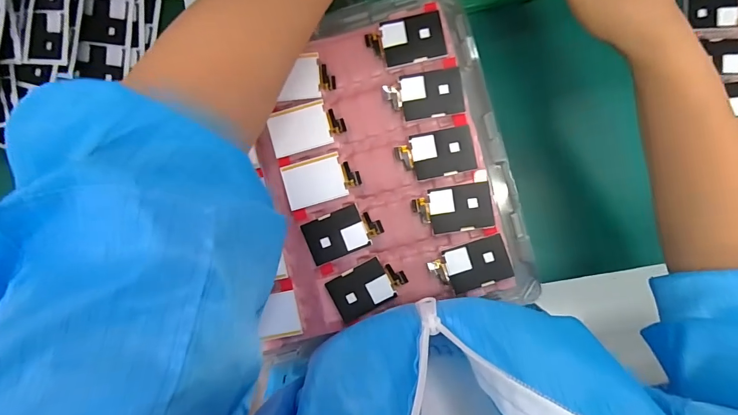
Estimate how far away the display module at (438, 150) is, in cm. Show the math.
Edge pixels: (411, 160), (474, 146)
True size: about 4.9 cm
Apparent size = sqrt((474 - 411)^2 + (160 - 146)^2) = 65 px
Focal length: about 380 px
Distance from the camera = focal length * true size / apparent size = 380 * 4.9 / 65 = 28.6 cm
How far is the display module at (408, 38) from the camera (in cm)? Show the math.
Edge pixels: (380, 44), (443, 31)
True size: about 4.9 cm
Apparent size = sqrt((443 - 380)^2 + (44 - 31)^2) = 64 px
Distance from the camera = focal length * true size / apparent size = 380 * 4.9 / 64 = 29.1 cm
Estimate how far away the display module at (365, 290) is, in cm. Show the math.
Edge pixels: (334, 305), (390, 276)
True size: about 4.8 cm
Apparent size = sqrt((390 - 334)^2 + (305 - 276)^2) = 63 px
Distance from the camera = focal length * true size / apparent size = 380 * 4.8 / 63 = 29.0 cm
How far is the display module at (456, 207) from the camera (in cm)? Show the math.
Edge pixels: (426, 213), (492, 203)
True size: about 5.0 cm
Apparent size = sqrt((492 - 426)^2 + (213 - 203)^2) = 67 px
Distance from the camera = focal length * true size / apparent size = 380 * 5.0 / 67 = 28.4 cm
